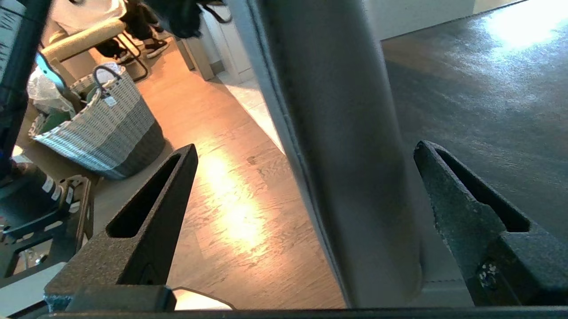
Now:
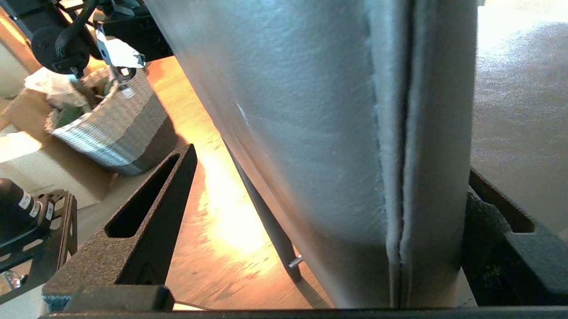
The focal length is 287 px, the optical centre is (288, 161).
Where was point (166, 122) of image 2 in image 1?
[153, 128]
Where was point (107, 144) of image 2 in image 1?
[88, 150]
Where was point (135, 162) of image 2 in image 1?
[117, 168]
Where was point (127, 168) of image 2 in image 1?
[110, 173]
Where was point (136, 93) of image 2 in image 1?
[120, 100]
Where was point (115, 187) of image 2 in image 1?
[98, 191]
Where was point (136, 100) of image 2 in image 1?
[119, 108]
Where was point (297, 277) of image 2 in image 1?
hidden
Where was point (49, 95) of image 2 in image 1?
[35, 101]
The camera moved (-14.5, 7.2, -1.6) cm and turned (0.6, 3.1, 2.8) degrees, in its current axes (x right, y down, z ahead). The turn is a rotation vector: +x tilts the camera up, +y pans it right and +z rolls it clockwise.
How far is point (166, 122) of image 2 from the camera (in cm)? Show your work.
In image 1: (153, 128)
Lens distortion: small
With the camera's turn undone = (153, 128) rotated by (-0.6, -3.1, -2.8) degrees = (132, 137)
Disparity in x = 132 - 166 = -34 px
Pixels from centre = 132 - 288 = -156 px
Depth = (focal length * move right - pixels from centre * move ahead) / disparity = (287 * (-14.5) - (-156) * (-1.6)) / (-34) = (-4161.5 - 249.6) / (-34) = -4411.1 / (-34) = 129.7 cm
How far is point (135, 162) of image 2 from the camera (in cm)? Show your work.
In image 1: (117, 168)
Lens distortion: small
With the camera's turn undone = (117, 168) rotated by (-0.6, -3.1, -2.8) degrees = (96, 180)
Disparity in x = 96 - 135 = -39 px
Pixels from centre = 96 - 288 = -192 px
Depth = (focal length * move right - pixels from centre * move ahead) / disparity = (287 * (-14.5) - (-192) * (-1.6)) / (-39) = (-4161.5 - 307.2) / (-39) = -4468.7 / (-39) = 114.6 cm
